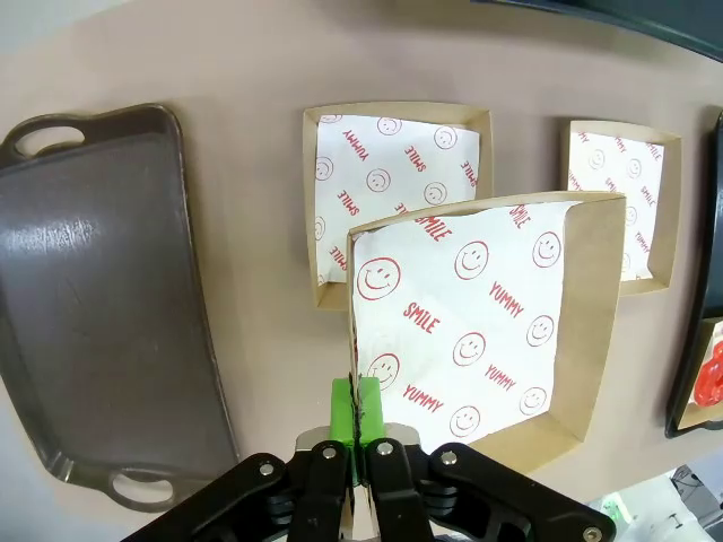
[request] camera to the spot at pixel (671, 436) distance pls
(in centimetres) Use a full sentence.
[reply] The spot at pixel (671, 436) lies at roughly 37.0 cm from the camera.
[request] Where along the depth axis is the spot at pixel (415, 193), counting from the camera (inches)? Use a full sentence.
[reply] Looking through the camera, the spot at pixel (415, 193) is about 12.0 in away.
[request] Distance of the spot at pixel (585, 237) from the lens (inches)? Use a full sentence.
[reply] The spot at pixel (585, 237) has a depth from the camera of 6.4 in.
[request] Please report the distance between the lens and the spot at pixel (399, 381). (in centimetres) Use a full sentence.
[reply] Along the camera's viewing axis, the spot at pixel (399, 381) is 15.0 cm out.
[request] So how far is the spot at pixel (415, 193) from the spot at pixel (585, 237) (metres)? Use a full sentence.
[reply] The distance separating the spot at pixel (415, 193) and the spot at pixel (585, 237) is roughly 0.160 m.
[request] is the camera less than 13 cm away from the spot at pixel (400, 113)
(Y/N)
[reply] N.
